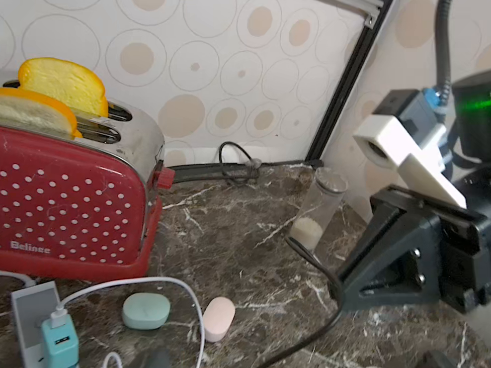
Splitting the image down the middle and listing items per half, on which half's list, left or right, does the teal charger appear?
Left

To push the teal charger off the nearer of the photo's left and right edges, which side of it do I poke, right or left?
Right

